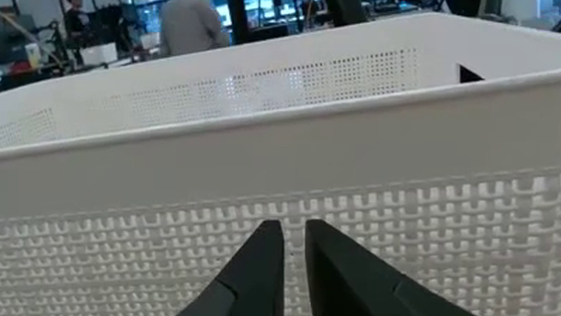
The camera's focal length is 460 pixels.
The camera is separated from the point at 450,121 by 0.11 meters.
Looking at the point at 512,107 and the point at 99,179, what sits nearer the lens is the point at 512,107.
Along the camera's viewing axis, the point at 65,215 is 0.13 meters out.
